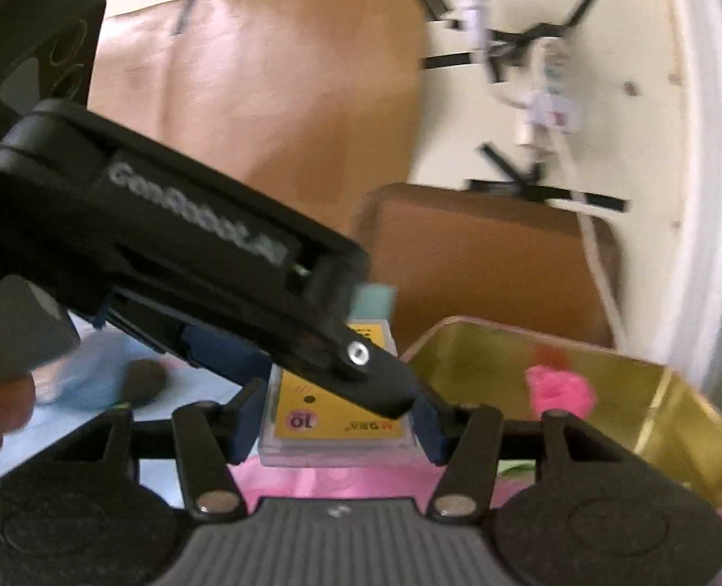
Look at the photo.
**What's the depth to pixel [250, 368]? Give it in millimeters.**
176 mm.

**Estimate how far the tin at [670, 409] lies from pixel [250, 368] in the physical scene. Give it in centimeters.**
45.9 cm.

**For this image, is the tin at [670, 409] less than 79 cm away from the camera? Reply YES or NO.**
YES.

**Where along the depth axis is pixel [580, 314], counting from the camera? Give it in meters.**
0.459 m.

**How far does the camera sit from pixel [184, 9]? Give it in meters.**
0.507 m.

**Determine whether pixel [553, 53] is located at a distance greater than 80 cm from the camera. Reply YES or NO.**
NO.

